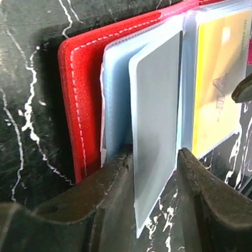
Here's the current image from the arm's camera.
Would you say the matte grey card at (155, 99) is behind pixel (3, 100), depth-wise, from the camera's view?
Yes
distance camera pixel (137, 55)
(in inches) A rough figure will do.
Close to 5 in.
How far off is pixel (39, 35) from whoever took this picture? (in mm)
The camera is 104 mm from pixel (39, 35).
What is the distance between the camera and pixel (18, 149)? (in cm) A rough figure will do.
It's 11 cm away.
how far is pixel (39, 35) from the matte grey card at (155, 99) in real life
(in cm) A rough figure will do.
It comes to 6 cm.
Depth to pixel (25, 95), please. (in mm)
107 mm or so.
